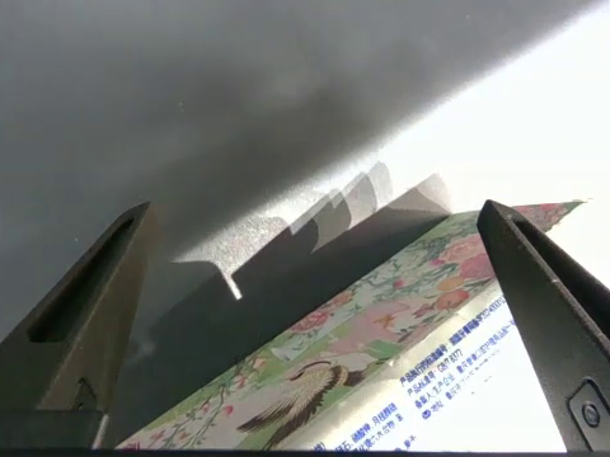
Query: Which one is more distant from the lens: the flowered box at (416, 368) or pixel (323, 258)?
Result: Pixel (323, 258)
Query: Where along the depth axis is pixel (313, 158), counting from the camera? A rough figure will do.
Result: 6 inches
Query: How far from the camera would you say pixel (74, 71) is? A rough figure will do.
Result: 5 inches
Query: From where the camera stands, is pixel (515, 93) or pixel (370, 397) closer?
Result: Pixel (370, 397)
